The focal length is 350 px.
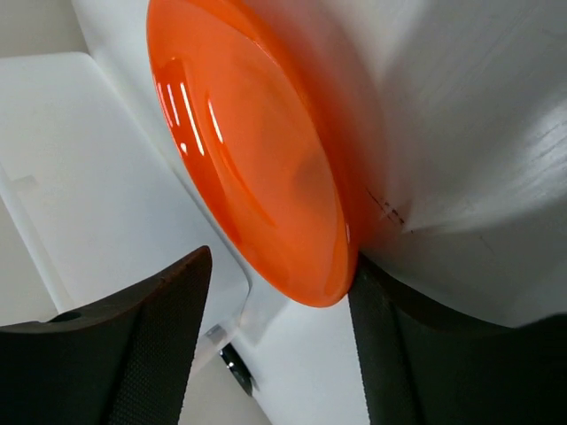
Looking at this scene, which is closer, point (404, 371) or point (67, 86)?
point (404, 371)

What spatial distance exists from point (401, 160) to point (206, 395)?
95.2 cm

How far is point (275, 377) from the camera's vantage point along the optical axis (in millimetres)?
444

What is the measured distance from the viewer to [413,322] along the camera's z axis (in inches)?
2.84

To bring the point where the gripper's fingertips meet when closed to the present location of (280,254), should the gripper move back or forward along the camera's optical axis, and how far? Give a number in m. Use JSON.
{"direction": "forward", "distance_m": 0.032}

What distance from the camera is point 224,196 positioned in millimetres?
201

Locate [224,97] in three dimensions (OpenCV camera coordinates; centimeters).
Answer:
(-3.0, -5.0, 15.5)

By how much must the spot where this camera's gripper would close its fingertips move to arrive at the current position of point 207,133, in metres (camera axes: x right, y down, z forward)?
(-0.039, -0.060, 0.035)

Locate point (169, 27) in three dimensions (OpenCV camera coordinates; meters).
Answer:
(-0.053, -0.079, 0.149)

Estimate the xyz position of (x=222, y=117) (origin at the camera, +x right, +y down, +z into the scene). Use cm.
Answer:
(-3.3, -4.4, 16.5)

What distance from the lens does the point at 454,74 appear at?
74 mm

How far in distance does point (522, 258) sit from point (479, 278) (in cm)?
1.6

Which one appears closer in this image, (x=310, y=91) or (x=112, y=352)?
(x=112, y=352)

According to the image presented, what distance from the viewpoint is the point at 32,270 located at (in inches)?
27.55

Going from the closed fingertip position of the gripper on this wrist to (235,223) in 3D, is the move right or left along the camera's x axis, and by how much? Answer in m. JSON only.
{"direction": "left", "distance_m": 0.027}

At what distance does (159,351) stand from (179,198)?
0.236 meters

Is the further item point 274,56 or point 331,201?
point 331,201

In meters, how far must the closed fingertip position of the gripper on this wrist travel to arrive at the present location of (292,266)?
0.029

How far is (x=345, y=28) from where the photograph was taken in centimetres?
9.0

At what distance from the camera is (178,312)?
109 millimetres

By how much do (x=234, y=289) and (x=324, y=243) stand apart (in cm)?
16.9

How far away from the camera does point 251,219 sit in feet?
0.629

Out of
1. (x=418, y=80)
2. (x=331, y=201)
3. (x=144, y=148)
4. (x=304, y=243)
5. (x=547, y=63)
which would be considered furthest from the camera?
(x=144, y=148)

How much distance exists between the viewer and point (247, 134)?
15.5 centimetres

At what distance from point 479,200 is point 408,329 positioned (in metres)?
0.037

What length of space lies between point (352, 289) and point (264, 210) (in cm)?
6.5

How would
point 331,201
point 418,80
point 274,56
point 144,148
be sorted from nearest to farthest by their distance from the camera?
point 418,80 → point 274,56 → point 331,201 → point 144,148
